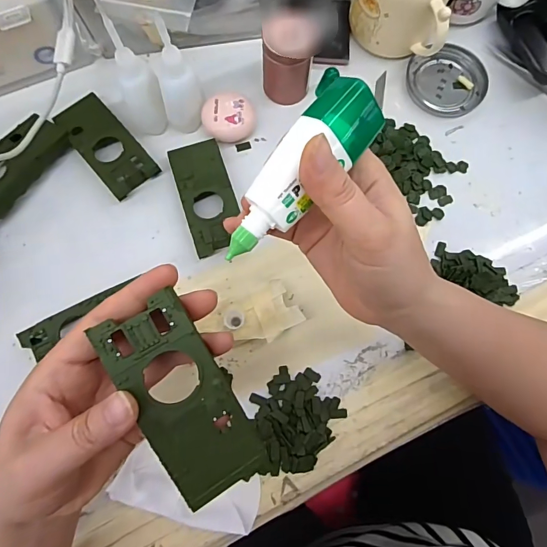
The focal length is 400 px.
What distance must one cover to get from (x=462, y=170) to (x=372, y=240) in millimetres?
244

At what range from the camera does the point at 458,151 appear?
37.5cm

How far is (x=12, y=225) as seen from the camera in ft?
1.172

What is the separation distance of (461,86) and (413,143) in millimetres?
89

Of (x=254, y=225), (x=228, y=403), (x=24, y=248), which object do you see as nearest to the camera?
(x=254, y=225)

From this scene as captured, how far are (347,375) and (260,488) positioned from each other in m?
0.109

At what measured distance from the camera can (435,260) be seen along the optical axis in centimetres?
35.0

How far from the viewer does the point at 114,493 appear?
0.308m

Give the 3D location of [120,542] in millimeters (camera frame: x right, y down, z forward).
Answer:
(-111, 196, 301)

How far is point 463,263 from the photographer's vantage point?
0.338 m

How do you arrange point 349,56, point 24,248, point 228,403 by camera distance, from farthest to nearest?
1. point 349,56
2. point 24,248
3. point 228,403

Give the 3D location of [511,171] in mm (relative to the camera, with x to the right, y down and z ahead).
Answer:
(228, -98, 372)

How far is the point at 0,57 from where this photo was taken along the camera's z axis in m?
0.354

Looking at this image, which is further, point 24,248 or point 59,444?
point 24,248

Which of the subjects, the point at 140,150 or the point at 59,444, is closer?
the point at 59,444

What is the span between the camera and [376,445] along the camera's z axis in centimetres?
31.9

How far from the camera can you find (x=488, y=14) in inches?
15.75

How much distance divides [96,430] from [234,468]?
0.230ft

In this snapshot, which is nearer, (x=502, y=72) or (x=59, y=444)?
(x=59, y=444)

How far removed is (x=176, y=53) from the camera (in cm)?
31.0

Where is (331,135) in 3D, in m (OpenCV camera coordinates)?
(0.026, -0.062, 0.177)

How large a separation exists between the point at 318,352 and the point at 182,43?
331 millimetres

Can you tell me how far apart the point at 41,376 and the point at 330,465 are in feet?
0.719
